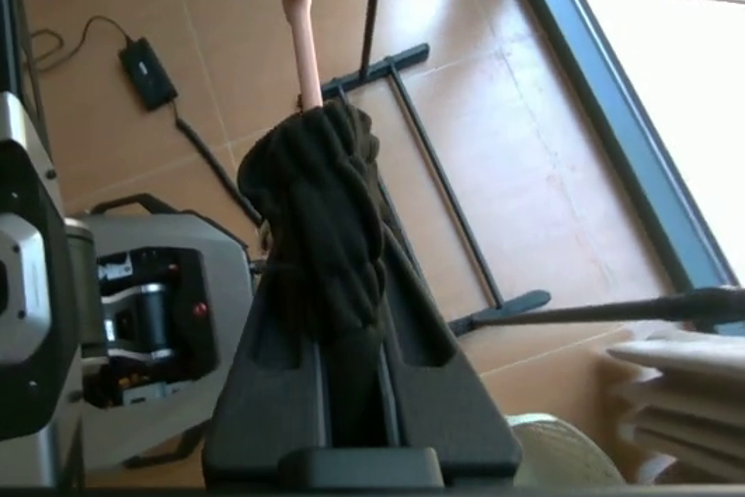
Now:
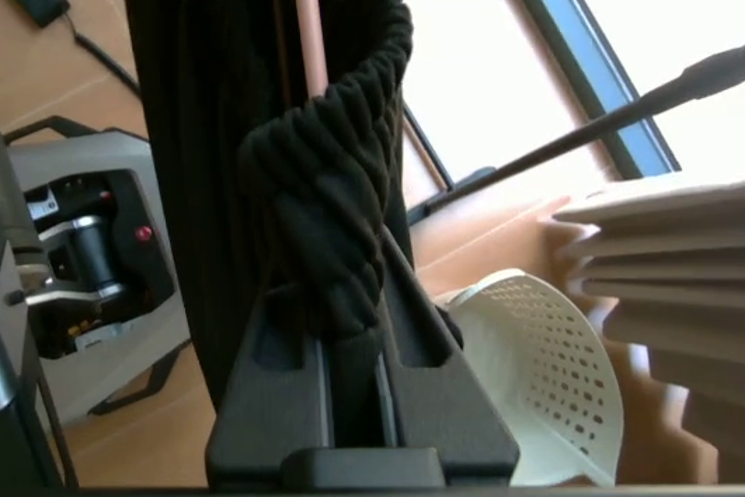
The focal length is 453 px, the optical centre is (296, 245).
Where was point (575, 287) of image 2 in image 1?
[627, 432]
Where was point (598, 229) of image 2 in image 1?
[659, 374]
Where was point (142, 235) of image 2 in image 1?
[198, 311]
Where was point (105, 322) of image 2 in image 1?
[153, 380]
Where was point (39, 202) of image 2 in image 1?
[118, 265]
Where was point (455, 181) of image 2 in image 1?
[505, 300]
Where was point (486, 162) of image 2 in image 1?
[539, 285]
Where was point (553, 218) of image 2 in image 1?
[609, 353]
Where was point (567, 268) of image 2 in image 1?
[620, 410]
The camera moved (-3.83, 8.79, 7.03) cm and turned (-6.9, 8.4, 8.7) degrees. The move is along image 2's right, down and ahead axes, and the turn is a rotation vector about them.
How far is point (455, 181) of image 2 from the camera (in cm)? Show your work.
Same point in image 1: (505, 300)
Lens distortion: small
With the camera's turn undone = (505, 300) rotated by (6.9, -8.4, -8.7) degrees = (430, 218)
Parallax in y = 218 - 181 = 37 px
Pixels from centre = 218 - 245 = -27 px
Depth = (focal length * move down - pixels from centre * move ahead) / parallax = (453 * 8.79 - (-27) * 7.03) / 37 = (3981.87 - (-189.81)) / 37 = 4171.68 / 37 = 112.7 cm
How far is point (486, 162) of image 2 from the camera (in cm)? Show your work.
Same point in image 1: (539, 285)
Lens distortion: small
With the camera's turn undone = (539, 285) rotated by (6.9, -8.4, -8.7) degrees = (459, 200)
Parallax in y = 200 - 162 = 38 px
Pixels from centre = 200 - 245 = -45 px
Depth = (focal length * move down - pixels from centre * move ahead) / parallax = (453 * 8.79 - (-45) * 7.03) / 38 = (3981.87 - (-316.35)) / 38 = 4298.22 / 38 = 113.1 cm
